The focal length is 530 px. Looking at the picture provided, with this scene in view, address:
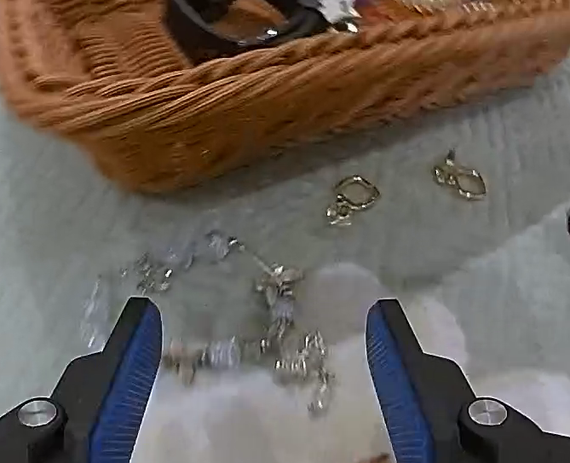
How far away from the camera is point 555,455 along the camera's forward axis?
7.1cm

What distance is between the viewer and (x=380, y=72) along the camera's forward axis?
145 millimetres

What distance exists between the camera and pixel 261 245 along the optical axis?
17.7 centimetres

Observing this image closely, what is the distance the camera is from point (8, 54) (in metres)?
0.131

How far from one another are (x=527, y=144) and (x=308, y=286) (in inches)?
4.98

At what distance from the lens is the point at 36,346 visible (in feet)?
0.481

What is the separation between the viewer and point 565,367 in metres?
0.152

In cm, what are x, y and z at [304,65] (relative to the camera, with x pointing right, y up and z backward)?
(0.5, 4.4, -13.5)

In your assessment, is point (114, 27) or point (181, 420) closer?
point (181, 420)

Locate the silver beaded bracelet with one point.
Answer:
[271,333]

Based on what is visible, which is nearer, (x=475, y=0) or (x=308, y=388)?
(x=308, y=388)

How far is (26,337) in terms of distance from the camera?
148mm

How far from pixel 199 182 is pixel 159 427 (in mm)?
88

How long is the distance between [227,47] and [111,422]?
0.142 m

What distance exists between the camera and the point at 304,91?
13.6 cm

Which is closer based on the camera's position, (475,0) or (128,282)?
(128,282)

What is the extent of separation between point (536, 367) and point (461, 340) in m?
0.027

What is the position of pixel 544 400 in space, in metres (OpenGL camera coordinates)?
(0.081, -0.055, -0.145)
